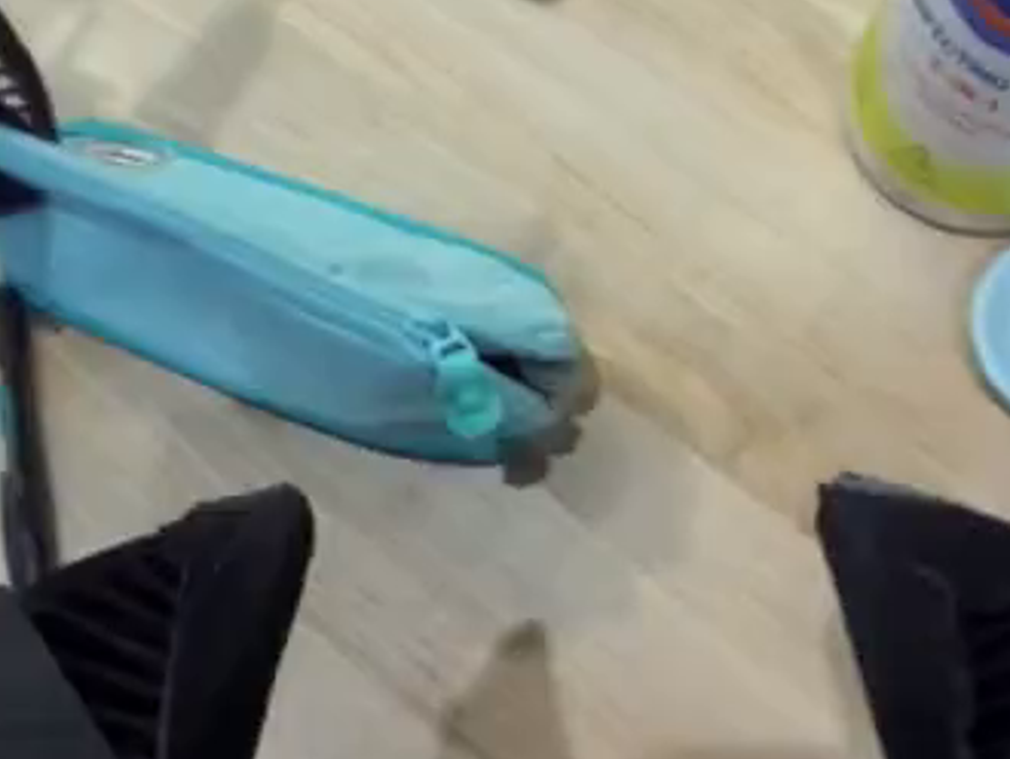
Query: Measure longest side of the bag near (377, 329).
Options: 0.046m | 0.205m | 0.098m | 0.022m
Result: 0.205m
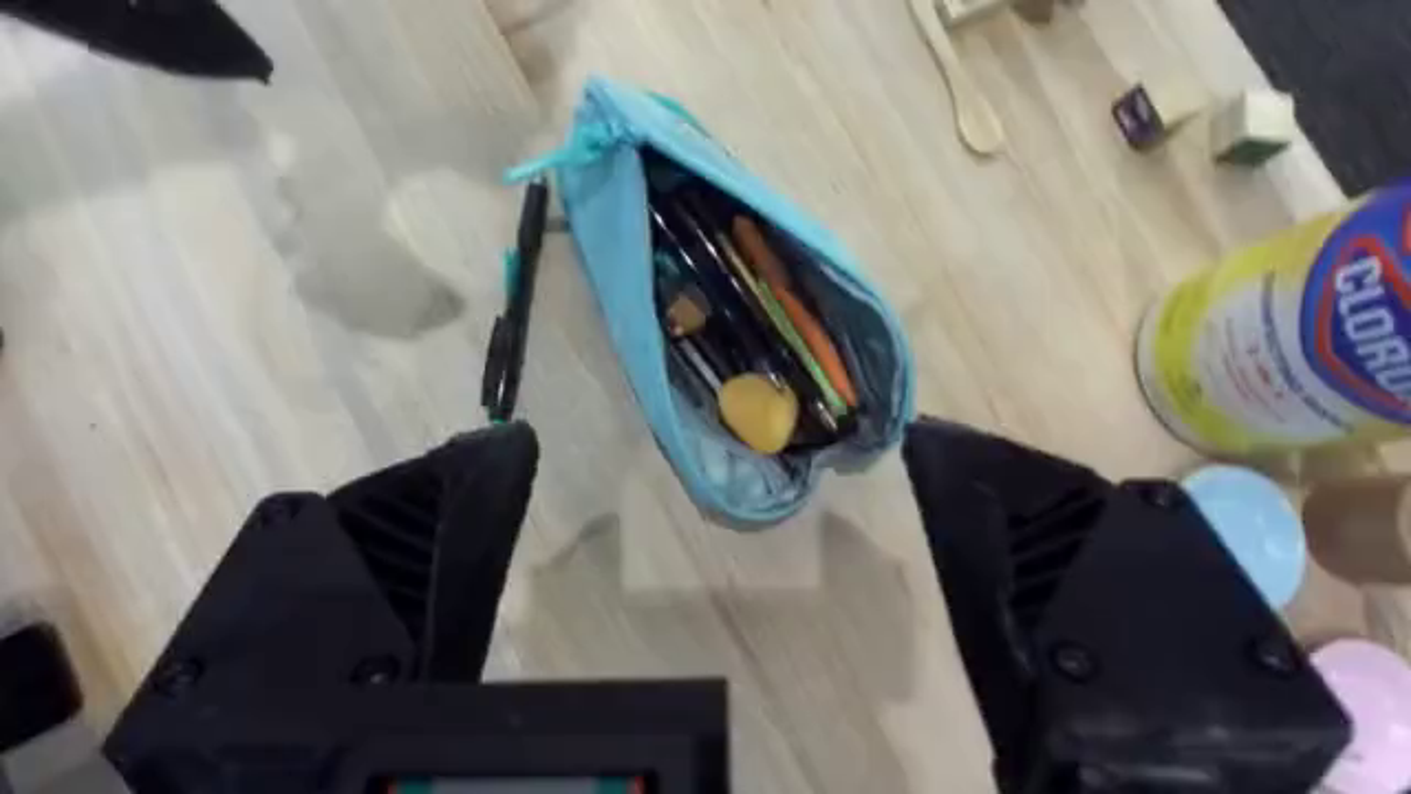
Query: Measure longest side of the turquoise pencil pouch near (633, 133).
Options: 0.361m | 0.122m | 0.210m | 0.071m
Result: 0.210m
